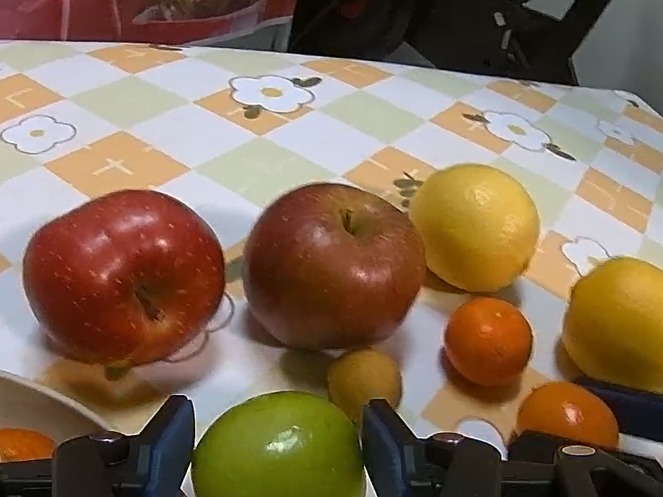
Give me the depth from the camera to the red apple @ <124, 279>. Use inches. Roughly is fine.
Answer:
7 inches
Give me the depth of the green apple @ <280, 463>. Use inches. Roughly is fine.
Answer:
5 inches
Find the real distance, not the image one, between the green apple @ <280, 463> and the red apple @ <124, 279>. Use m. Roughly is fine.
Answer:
0.08 metres
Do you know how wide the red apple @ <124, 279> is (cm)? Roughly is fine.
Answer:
6 centimetres
